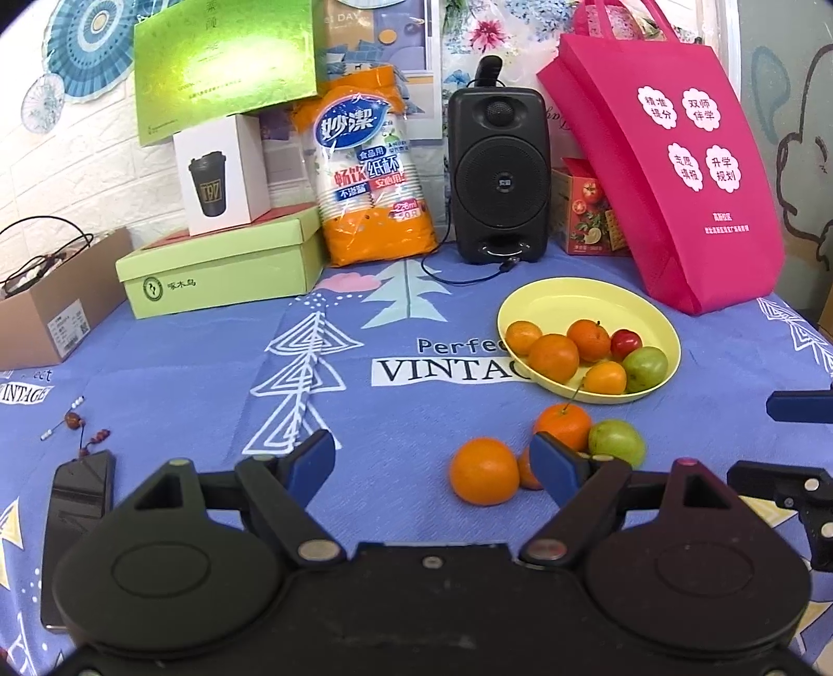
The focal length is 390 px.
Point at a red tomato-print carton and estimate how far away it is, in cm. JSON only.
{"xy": [582, 219], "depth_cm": 47.9}
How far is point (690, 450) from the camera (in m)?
0.239
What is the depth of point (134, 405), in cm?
29.8
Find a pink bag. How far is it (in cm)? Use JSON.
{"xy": [655, 113], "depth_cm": 39.3}
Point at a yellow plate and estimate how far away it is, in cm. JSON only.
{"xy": [551, 303], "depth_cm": 40.9}
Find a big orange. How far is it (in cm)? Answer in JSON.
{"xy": [484, 477], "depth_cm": 21.4}
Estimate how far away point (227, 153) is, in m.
0.393
